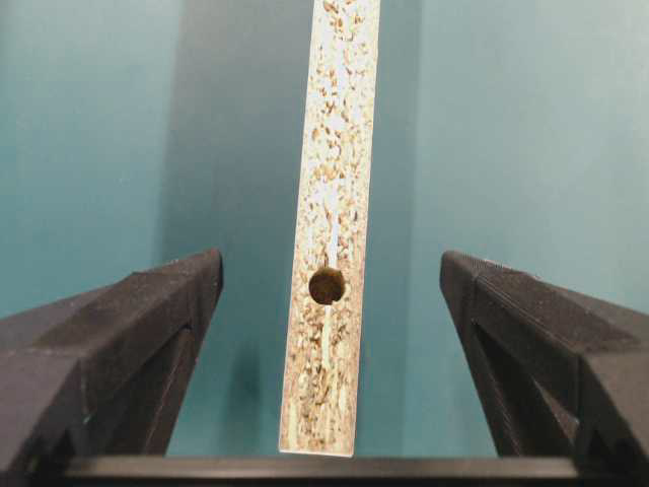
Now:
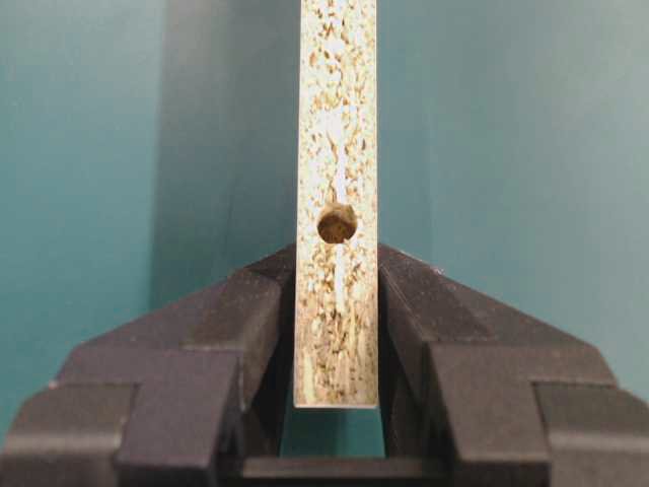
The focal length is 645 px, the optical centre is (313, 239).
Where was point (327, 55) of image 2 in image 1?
[327, 131]
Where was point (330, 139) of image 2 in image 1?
[325, 208]
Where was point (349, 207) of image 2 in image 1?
[339, 272]
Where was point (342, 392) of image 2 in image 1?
[322, 440]
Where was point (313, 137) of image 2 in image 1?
[311, 206]
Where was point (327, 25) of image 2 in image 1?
[329, 104]
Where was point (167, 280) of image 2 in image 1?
hidden
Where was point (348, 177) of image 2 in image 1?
[340, 244]
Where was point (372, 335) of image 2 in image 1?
[352, 390]
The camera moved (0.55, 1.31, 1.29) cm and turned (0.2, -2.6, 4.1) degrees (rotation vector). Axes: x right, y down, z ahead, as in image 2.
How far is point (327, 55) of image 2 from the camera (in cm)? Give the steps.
In image 1: (327, 131)
Lens distortion: small
Without the rotation = (327, 131) rotated by (-0.2, 2.6, -4.1) degrees = (349, 131)
Shift in y = 131 - 55 = 76 px
Pixels from centre = 131 - 239 = -108 px
Depth = (focal length × move down - pixels from centre × move ahead) / shift = (645 × 1.31 - (-108) × 1.29) / 76 = (844.95 - (-139.32)) / 76 = 984.27 / 76 = 13.0 cm
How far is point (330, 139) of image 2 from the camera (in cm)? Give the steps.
In image 1: (325, 208)
Lens distortion: small
Without the rotation = (325, 208) rotated by (-0.2, 2.6, -4.1) degrees = (352, 208)
Shift in y = 208 - 139 = 69 px
Pixels from centre = 208 - 239 = -31 px
Depth = (focal length × move down - pixels from centre × move ahead) / shift = (645 × 1.31 - (-31) × 1.29) / 69 = (844.95 - (-39.99)) / 69 = 884.94 / 69 = 12.8 cm
